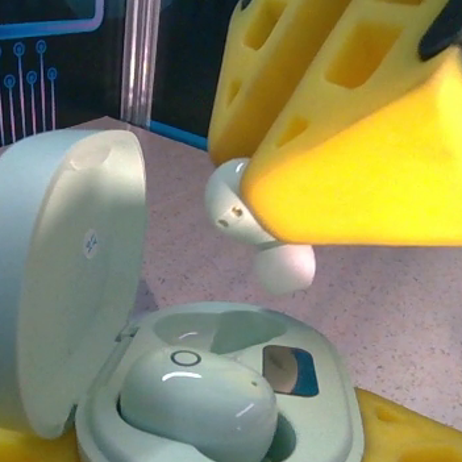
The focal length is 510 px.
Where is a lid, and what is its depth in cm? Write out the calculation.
Pixel: (50, 250)
Opposite edges: (16, 429), (76, 129)
Size in pixels = √((76 - 16)² + (429 - 129)²) = 306 px
True size ≈ 3.7 cm
Depth = focal length · true size / size in pixels = 510 · 3.7 / 306 = 6.2 cm
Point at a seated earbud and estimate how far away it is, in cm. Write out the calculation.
Pixel: (203, 400)
Opposite edges: (129, 370), (274, 431)
Size in pixels = √((274 - 129)² + (431 - 370)²) = 157 px
True size ≈ 2.0 cm
Depth = focal length · true size / size in pixels = 510 · 2.0 / 157 = 6.5 cm
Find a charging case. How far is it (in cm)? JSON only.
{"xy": [48, 342], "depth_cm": 6.0}
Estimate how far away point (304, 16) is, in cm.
8.9
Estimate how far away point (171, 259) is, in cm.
51.6
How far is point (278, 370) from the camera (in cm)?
7.9
